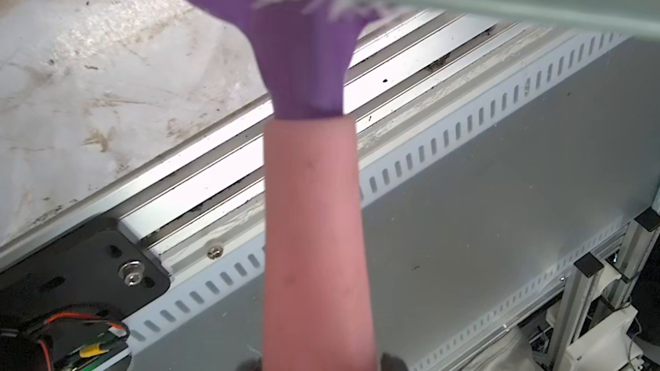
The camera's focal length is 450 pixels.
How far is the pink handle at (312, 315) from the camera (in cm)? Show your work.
Real span: about 1.9 cm
Endpoints: (264, 317), (371, 313)
Apparent span = sqrt((371 - 264)^2 + (317 - 313)^2) = 107 px
Depth = focal length * real span / apparent span = 450 * 1.9 / 107 = 8.0 cm
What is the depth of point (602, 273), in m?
0.644
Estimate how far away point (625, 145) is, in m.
0.500
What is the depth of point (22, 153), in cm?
20.3
